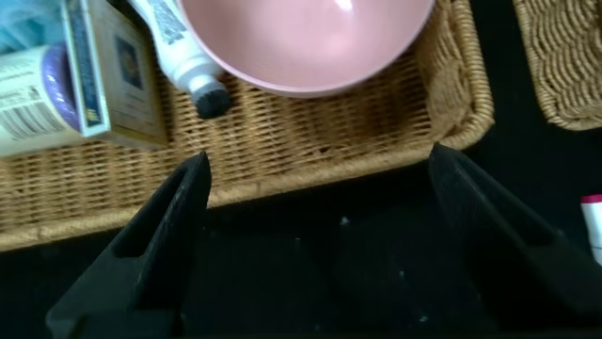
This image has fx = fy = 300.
Input: Estimate the camera's range to the surface at (x=24, y=184).
Output: about 9.6 inches
Input: For this image, determine the depth of the surface at (x=370, y=152).
Output: about 9.1 inches
Input: Taking the surface at (x=530, y=225) as the closer one, how much farther is the surface at (x=522, y=180)?
Output: about 5.8 inches
Input: Checking: how far is the surface at (x=501, y=16) from my camera right now?
Output: about 9.5 inches
Input: From the camera, how far is the surface at (x=584, y=184)?
Output: about 8.8 inches
Input: From this vantage point, how far off is the surface at (x=594, y=155)?
Output: about 8.9 inches
